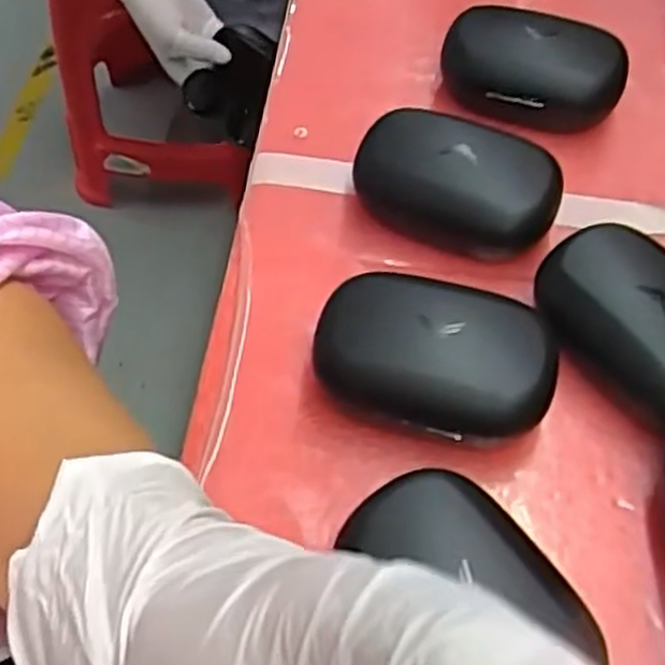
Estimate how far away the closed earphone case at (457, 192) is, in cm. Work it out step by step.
Edges: (357, 148), (557, 213)
Physical size ≈ 9.0 cm
Size in the image = √((557 - 357)² + (213 - 148)²) = 210 px
Focal length ≈ 840 px
Depth = focal length × physical size / size in the image = 840 × 9.0 / 210 = 36.0 cm
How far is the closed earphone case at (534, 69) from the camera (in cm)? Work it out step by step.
Edges: (442, 45), (623, 91)
Physical size ≈ 9.0 cm
Size in the image = √((623 - 442)² + (91 - 45)²) = 187 px
Depth = focal length × physical size / size in the image = 840 × 9.0 / 187 = 40.4 cm
